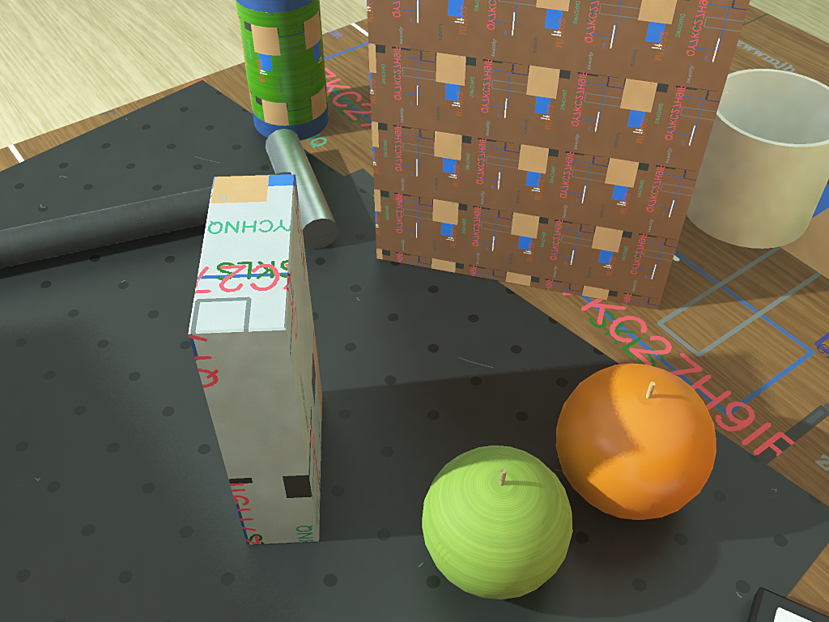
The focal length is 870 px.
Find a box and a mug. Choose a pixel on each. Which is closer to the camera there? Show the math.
Box: pixel (261, 355), depth ~ 34.6 cm
Mug: pixel (758, 172), depth ~ 56.8 cm
Comparison: 34.6 < 56.8
Answer: box
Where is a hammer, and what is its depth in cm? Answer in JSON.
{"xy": [167, 215], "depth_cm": 60.3}
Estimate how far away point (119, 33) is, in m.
2.498
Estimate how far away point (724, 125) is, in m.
0.568
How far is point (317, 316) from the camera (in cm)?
56.6
